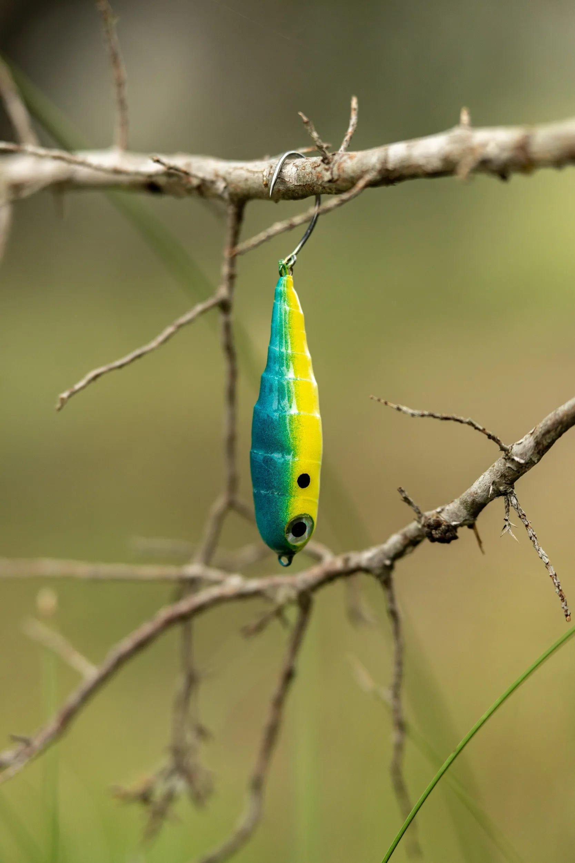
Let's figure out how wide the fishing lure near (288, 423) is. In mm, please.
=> 14 mm
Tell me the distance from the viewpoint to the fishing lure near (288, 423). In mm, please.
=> 230 mm
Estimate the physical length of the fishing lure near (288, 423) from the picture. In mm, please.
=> 85 mm
